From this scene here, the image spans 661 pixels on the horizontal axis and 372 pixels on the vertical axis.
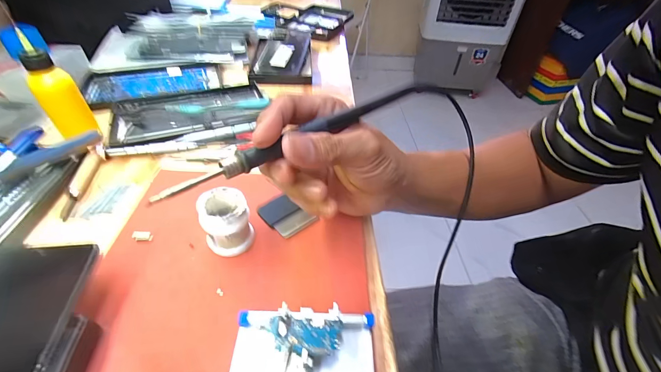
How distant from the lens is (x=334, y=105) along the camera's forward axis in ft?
0.721

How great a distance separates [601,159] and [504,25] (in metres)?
1.561

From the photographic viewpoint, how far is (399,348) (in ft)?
1.009

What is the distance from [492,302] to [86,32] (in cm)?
67.5

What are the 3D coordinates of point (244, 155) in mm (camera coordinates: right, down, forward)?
(-48, -18, 172)

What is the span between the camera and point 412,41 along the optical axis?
6.196 ft

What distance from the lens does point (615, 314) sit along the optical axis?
303mm

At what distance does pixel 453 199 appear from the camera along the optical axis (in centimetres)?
28.1

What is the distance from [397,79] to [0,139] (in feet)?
6.934

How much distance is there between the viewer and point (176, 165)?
0.307 metres

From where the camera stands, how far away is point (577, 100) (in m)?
0.279

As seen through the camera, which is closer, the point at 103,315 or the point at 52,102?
the point at 103,315

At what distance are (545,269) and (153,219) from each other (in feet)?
1.426

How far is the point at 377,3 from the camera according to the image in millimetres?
1596

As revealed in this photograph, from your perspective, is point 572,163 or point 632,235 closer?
point 572,163

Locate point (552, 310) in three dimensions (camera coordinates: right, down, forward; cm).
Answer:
(25.1, 14.1, 34.3)

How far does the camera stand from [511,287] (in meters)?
0.361

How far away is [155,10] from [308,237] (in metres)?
0.568

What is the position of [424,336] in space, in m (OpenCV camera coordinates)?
(0.098, 0.156, 0.316)

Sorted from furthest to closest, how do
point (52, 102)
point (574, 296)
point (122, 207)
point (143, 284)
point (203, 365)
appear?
point (574, 296)
point (52, 102)
point (122, 207)
point (143, 284)
point (203, 365)

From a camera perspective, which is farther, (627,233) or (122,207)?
(627,233)

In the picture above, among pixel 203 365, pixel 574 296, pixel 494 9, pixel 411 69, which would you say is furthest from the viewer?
pixel 411 69

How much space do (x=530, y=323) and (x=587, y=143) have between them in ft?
0.625
